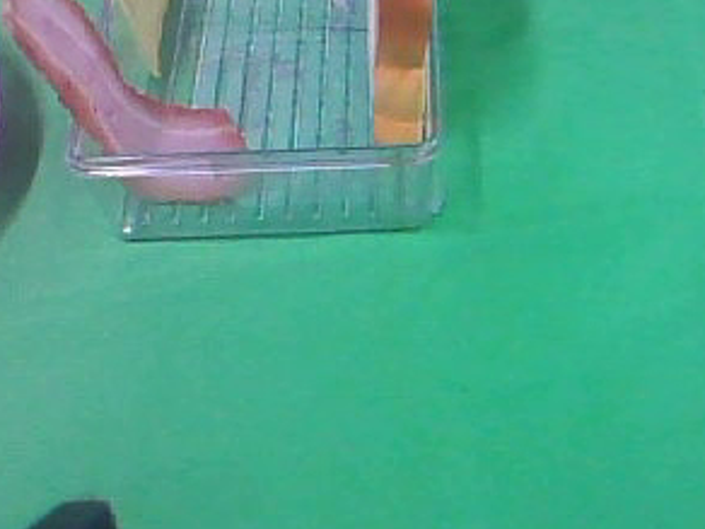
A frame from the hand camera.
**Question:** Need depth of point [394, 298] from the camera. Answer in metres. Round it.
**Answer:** ~0.44 m

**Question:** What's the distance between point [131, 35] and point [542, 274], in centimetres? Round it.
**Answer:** ~20 cm

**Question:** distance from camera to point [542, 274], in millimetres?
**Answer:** ~440 mm

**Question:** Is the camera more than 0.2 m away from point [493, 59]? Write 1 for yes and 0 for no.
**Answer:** 1

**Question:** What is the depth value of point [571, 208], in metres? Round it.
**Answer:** ~0.46 m

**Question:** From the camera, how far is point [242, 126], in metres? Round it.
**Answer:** ~0.50 m

